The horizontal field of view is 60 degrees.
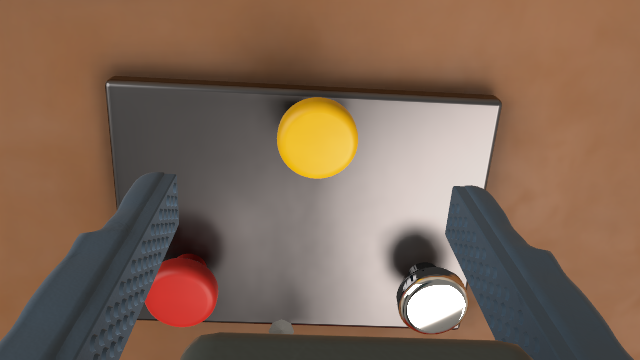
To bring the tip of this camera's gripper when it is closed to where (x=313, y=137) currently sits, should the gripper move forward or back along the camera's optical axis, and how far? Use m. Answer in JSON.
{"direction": "forward", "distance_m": 0.060}

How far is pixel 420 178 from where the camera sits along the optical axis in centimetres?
26.8

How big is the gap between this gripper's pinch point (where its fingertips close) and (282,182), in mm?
100

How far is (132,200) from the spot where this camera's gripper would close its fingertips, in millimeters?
53

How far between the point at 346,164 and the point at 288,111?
0.033m

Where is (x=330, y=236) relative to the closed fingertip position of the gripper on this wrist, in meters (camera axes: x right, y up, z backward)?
(0.007, -0.021, -0.111)

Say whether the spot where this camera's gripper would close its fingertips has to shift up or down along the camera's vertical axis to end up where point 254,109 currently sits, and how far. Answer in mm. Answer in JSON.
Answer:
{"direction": "up", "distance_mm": 39}

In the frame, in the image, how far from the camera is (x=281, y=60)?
0.256 meters

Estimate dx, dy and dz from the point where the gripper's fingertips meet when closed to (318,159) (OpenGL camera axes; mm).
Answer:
(1, 16, -64)

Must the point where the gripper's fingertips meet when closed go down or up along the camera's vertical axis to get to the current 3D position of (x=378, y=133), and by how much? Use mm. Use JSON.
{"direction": "up", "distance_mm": 29}

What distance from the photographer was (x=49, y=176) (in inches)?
10.85

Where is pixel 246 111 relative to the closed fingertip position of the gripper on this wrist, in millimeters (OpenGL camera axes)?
(-32, 38, -84)

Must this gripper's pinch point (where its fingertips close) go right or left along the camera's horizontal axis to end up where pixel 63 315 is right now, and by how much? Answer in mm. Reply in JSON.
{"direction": "left", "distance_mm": 44}

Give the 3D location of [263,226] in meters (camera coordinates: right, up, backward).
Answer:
(-0.028, -0.023, -0.276)

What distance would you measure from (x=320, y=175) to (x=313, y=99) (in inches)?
1.26

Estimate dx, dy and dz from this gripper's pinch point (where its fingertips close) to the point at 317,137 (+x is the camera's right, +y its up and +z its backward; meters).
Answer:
(0.001, 0.025, -0.061)

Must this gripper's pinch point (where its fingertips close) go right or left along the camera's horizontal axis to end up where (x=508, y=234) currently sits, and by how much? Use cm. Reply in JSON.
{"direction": "right", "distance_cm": 4.8}

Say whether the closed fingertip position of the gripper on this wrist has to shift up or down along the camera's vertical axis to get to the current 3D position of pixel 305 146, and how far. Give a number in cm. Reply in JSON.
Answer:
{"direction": "up", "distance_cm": 2.1}

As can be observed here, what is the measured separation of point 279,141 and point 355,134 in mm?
31

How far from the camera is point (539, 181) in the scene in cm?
28.4
